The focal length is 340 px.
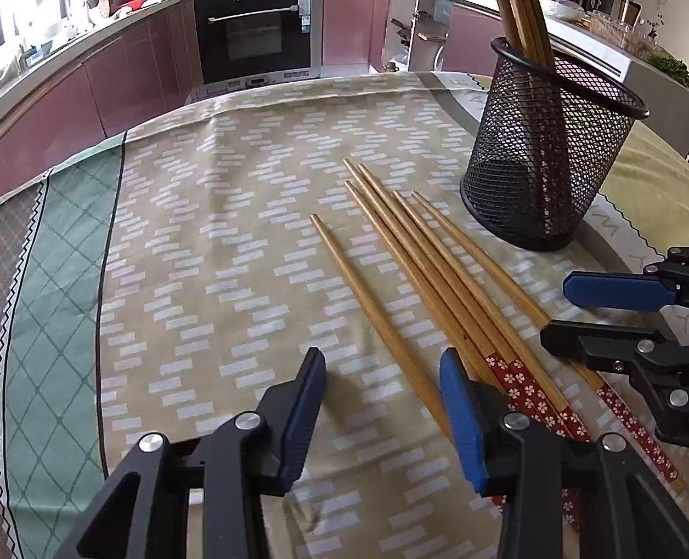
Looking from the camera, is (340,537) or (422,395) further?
(422,395)

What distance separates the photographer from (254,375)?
128 mm

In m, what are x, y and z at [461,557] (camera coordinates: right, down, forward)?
(0.037, 0.099, 0.083)

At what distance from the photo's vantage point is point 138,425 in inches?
4.39

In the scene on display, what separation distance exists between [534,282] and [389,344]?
8.6 cm

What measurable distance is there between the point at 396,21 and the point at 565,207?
2020mm

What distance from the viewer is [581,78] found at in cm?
13.9

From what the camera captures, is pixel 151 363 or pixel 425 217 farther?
pixel 425 217

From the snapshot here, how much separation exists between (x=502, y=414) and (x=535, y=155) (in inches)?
4.76

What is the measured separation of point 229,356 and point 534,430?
11.5 cm

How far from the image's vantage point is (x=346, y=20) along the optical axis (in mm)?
1770

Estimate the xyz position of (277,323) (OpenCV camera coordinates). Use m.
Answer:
(-0.029, 0.019, 0.143)

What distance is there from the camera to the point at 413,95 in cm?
26.9

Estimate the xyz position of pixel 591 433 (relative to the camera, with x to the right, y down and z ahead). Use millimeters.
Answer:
(104, 69, 106)

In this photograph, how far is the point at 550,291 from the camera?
0.152 metres

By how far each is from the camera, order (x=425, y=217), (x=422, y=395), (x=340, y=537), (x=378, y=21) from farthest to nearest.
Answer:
(x=378, y=21)
(x=425, y=217)
(x=422, y=395)
(x=340, y=537)

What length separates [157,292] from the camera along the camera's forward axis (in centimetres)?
15.0

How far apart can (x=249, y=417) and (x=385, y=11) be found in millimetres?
2287

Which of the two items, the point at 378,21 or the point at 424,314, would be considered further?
the point at 378,21

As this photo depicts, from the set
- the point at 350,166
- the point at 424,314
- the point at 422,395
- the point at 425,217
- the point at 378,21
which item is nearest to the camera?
the point at 422,395

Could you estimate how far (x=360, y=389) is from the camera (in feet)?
0.411

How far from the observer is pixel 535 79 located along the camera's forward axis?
10.7 cm

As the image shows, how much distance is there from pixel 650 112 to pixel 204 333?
978 mm
